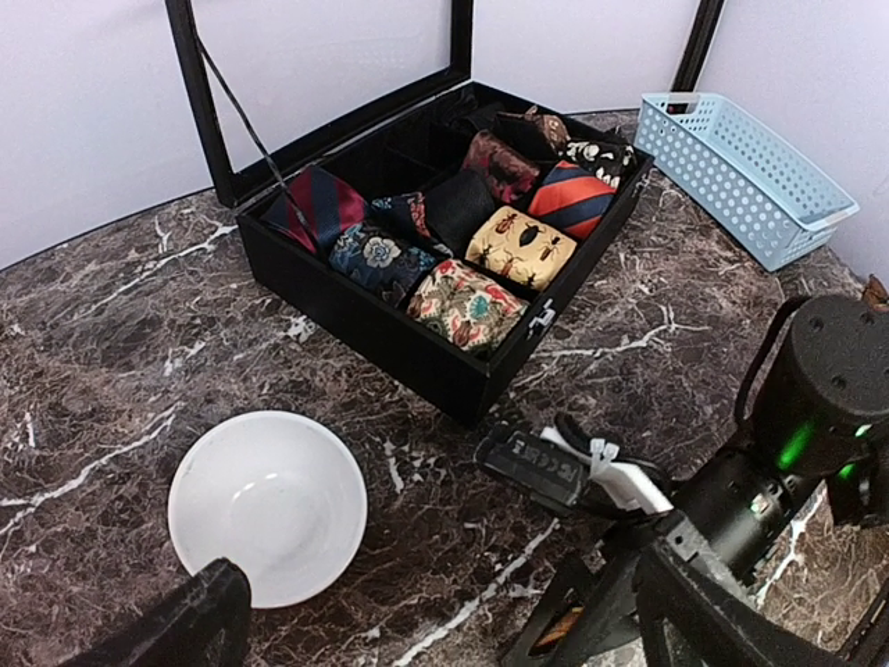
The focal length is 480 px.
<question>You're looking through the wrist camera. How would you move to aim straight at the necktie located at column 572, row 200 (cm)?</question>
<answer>right: 11.8 cm, up: 3.5 cm</answer>
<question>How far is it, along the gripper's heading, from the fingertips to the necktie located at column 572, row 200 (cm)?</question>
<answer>about 34.5 cm</answer>
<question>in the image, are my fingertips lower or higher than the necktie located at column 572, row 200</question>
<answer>lower</answer>
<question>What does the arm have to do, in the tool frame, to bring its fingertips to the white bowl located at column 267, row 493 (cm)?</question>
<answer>left: 11.0 cm, down: 12.1 cm, forward: 15.4 cm</answer>
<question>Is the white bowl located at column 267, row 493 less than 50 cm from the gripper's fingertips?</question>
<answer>yes</answer>
